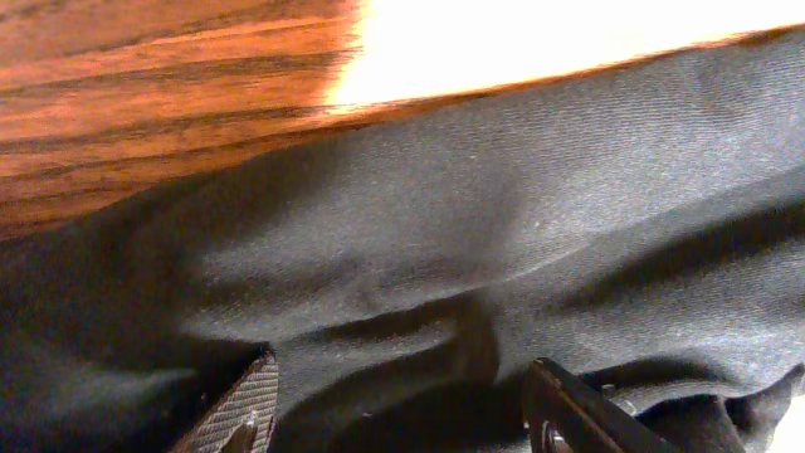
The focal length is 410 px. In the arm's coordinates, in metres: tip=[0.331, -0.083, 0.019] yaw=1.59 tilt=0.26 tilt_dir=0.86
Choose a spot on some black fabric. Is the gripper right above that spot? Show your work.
Black fabric: pixel (503, 214)
Going straight down, the gripper lands at: (391, 328)
Error right in the picture ~ 0.028 m
Error up in the picture ~ 0.028 m
Picture right, in the arm's axes = (cos(yaw), sin(yaw)) = (cos(1.59), sin(1.59)) = (-0.019, 1.000)
Picture up, in the arm's axes = (-sin(yaw), cos(yaw)) = (-1.000, -0.019)
Move = error right * picture right + error up * picture up = 0.028 * (-0.019, 1.000) + 0.028 * (-1.000, -0.019) = (-0.029, 0.027) m
Goal = tip + move = (0.331, -0.083) + (-0.029, 0.027) = (0.302, -0.056) m
Distance to move = sqrt((-0.029)**2 + 0.027**2) = 0.040 m
Lined up (within 0.02 m)? 0.040 >= 0.02, so no
